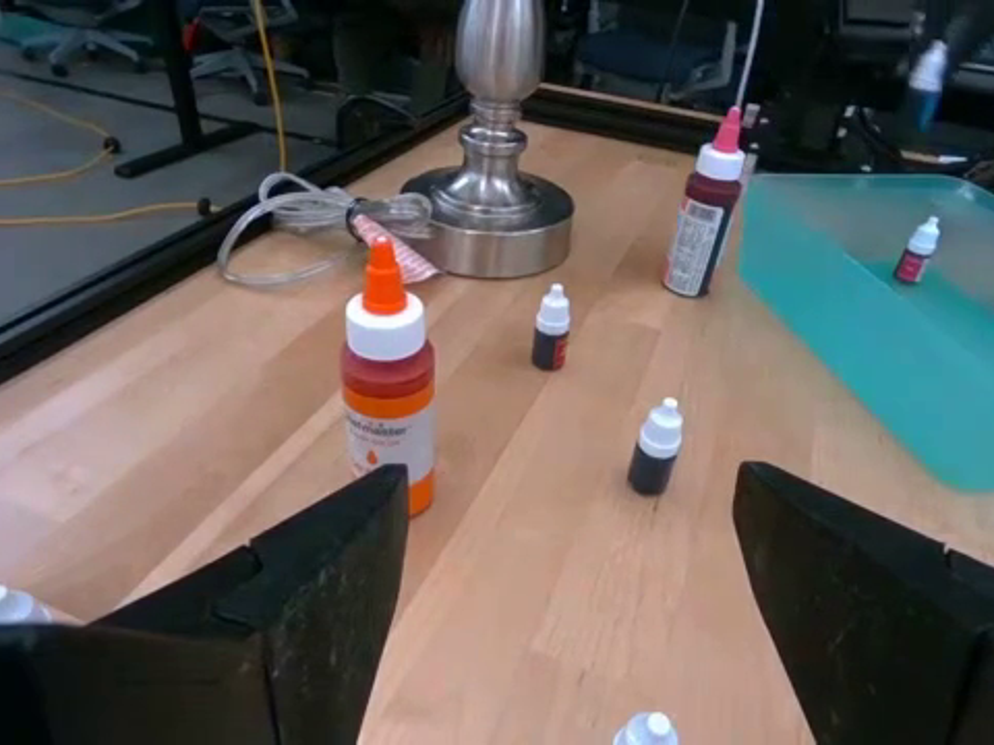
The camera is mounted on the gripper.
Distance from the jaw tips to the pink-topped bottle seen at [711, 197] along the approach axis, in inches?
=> Approx. 13.0 inches
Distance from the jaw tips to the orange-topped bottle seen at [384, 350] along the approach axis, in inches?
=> Approx. 4.9 inches
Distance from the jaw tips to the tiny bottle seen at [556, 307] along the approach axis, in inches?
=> Approx. 10.0 inches
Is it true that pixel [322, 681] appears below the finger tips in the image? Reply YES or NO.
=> YES
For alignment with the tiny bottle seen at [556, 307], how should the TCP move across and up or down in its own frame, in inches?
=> 0.4 inches to the right, 1.2 inches down
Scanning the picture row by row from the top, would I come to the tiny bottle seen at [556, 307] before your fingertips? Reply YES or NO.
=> YES
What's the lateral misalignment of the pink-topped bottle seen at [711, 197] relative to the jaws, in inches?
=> 4.3 inches to the right
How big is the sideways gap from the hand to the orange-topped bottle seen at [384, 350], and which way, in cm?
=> 5.7 centimetres to the left
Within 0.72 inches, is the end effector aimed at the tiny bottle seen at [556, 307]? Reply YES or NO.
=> NO
